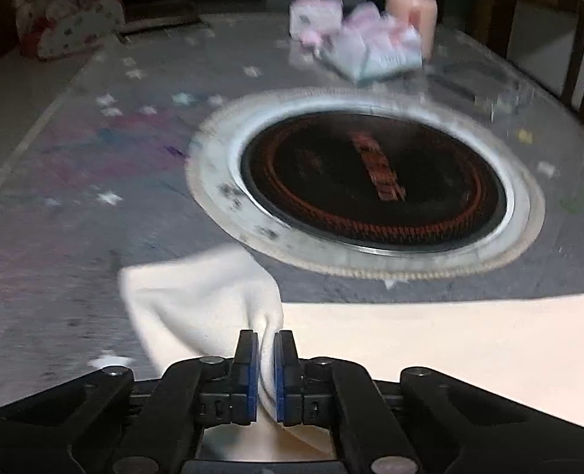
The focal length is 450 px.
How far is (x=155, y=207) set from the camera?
1.044 feet

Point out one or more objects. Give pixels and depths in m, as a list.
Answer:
- round black hotplate [373,187]: 0.356 m
- cream garment [472,351]: 0.221 m

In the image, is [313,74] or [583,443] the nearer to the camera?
[583,443]

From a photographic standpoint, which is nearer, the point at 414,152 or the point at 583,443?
the point at 583,443

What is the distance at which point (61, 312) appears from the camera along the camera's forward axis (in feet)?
0.770

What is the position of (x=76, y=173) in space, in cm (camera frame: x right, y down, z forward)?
(-18.8, -5.6, 35.2)

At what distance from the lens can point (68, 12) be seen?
2.825 metres

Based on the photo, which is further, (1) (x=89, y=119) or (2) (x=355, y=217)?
(1) (x=89, y=119)

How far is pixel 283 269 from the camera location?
0.274 m

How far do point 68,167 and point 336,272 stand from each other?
0.256 metres

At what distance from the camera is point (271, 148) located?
39.8 centimetres

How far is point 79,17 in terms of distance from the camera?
8.588 feet

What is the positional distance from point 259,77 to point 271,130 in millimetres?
151

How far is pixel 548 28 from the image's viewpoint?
2.171 metres

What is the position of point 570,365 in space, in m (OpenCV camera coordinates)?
(0.161, 0.073, 0.211)

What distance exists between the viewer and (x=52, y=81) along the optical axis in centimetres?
236.6

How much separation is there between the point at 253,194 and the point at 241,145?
0.253 feet

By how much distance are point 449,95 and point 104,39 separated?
3.046 metres
